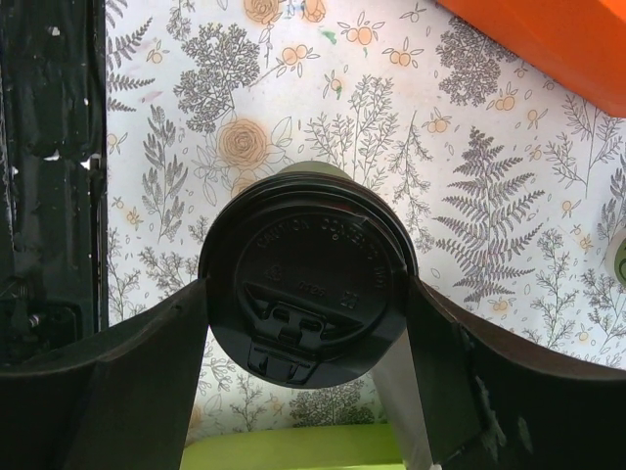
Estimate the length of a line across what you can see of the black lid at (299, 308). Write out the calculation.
Actual size ~ 8.7 cm
Edges: (284, 384), (326, 175)
Apparent size = sqrt((326 - 284)**2 + (384 - 175)**2) = 213 px
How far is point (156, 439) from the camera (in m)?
0.094
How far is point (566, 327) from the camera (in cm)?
37.1
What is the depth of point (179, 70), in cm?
29.6
